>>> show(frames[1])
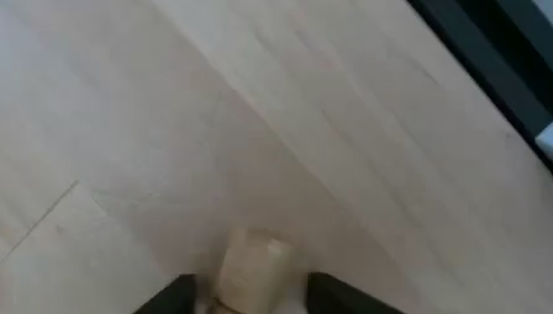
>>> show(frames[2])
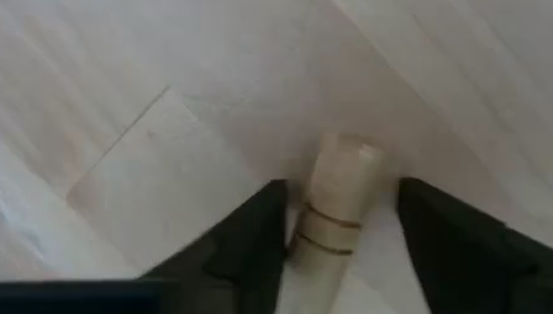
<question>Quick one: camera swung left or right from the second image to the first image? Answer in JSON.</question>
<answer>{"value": "right"}</answer>
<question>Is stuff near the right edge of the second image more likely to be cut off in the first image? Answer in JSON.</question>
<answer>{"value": "no"}</answer>
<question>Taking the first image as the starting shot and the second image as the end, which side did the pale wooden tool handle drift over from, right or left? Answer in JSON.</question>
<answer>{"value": "left"}</answer>
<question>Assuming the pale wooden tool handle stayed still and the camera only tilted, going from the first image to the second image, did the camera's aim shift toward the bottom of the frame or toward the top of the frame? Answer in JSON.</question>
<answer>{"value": "toward the bottom of the frame"}</answer>
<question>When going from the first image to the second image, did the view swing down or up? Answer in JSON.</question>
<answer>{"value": "down"}</answer>
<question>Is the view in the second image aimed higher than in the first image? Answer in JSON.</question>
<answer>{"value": "no"}</answer>
